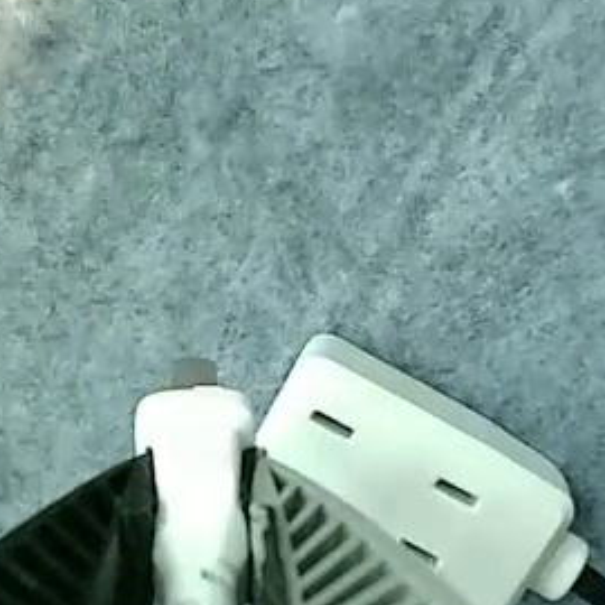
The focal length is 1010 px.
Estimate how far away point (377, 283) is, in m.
0.190
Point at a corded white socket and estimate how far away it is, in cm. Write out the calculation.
Pixel: (444, 478)
Opposite edges: (291, 369), (572, 581)
Size in pixels = sqrt((572 - 291)^2 + (581 - 369)^2) = 352 px
Physical size: about 6.1 cm
Distance = focal length * physical size / size in pixels = 1010 * 6.1 / 352 = 17.5 cm
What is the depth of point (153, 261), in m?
0.197
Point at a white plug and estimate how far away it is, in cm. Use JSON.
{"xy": [205, 534], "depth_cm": 12.3}
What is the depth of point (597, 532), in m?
0.190
